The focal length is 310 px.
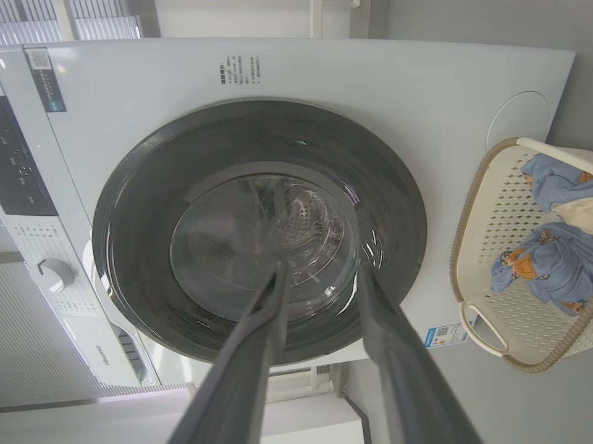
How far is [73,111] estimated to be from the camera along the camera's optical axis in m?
0.367

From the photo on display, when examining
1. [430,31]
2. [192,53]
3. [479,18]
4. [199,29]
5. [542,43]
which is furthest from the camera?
[199,29]

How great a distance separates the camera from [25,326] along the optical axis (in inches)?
71.16

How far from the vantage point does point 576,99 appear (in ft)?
1.389

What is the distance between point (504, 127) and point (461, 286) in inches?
10.51

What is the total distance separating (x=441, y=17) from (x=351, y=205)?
24.90 inches

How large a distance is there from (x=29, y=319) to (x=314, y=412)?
70.50 inches

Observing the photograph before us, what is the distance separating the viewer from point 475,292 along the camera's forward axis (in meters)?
0.507

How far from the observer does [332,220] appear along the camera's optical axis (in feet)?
1.688

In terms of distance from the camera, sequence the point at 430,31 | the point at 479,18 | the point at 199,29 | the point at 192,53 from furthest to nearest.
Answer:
1. the point at 199,29
2. the point at 430,31
3. the point at 479,18
4. the point at 192,53

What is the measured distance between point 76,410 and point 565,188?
2995 mm

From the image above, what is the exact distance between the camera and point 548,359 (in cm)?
32.5

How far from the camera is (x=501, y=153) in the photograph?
41.8cm

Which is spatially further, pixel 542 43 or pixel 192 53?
pixel 542 43

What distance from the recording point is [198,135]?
35.2cm

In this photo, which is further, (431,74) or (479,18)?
(479,18)

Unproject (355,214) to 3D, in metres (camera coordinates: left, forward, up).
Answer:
(-0.088, 0.453, 0.011)

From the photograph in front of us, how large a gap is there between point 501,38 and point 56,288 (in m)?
0.878

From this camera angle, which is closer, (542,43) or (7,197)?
(7,197)

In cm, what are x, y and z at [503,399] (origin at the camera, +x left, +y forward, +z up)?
(-43.7, 57.9, -37.5)

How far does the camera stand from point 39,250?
44.9 centimetres

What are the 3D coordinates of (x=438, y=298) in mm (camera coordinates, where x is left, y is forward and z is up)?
(-283, 580, -152)

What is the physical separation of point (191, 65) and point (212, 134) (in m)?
0.083
